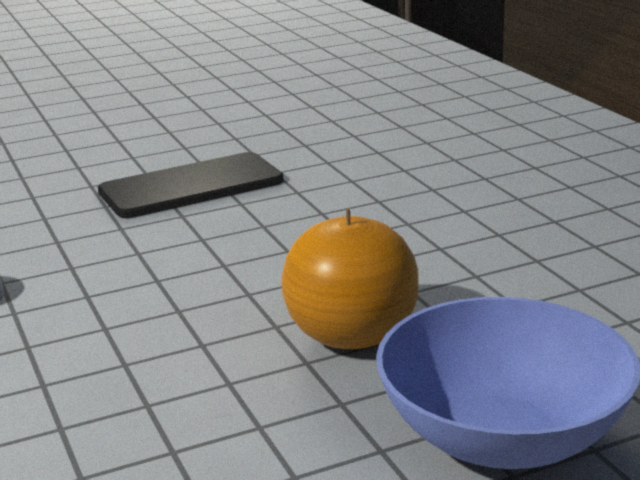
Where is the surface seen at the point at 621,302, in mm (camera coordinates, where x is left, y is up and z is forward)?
(-195, -40, 710)

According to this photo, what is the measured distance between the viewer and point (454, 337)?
62.3cm

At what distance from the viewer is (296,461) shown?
0.570 meters

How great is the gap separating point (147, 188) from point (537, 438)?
47.7cm

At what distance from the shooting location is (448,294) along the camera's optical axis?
72.9 cm

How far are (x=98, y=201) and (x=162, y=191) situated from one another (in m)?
0.055

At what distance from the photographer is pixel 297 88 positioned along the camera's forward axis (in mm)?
1155

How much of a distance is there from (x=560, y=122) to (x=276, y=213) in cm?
32.1

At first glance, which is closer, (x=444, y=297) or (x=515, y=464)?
(x=515, y=464)

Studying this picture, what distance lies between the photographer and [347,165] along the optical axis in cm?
94.9

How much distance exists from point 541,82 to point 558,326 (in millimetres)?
576

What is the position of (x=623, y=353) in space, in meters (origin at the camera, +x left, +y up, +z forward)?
(-0.159, -0.059, 0.574)

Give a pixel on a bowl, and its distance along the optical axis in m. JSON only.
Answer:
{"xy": [507, 379], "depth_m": 0.618}

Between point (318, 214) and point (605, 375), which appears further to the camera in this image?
point (318, 214)

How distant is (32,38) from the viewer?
1390 mm

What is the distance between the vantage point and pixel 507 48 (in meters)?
4.076

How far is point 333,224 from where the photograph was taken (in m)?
0.653

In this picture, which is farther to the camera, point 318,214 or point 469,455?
point 318,214
